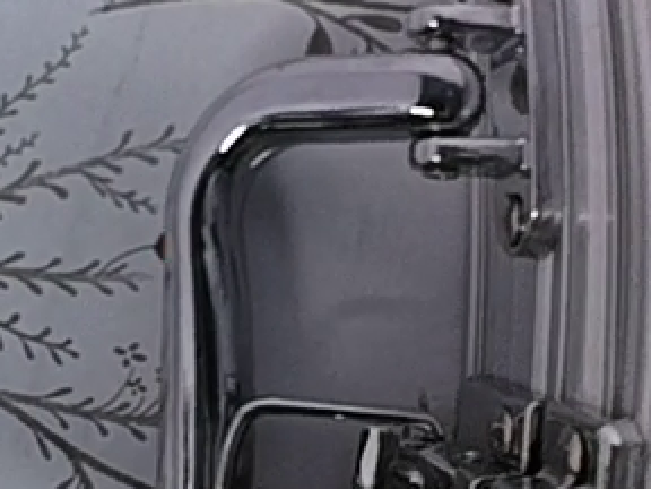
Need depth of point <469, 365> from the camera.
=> 4.1 in
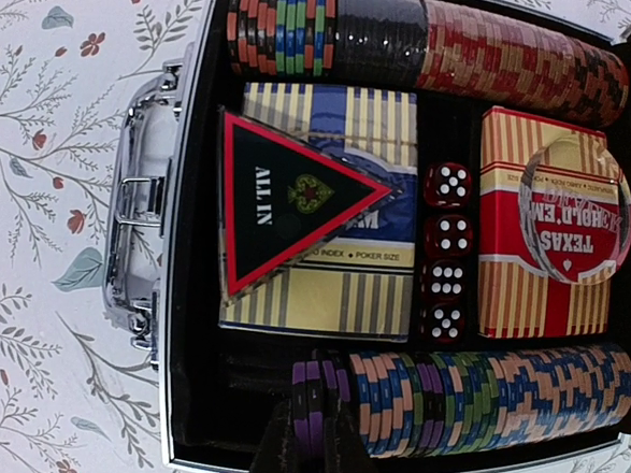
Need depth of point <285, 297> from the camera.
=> 4.7 in
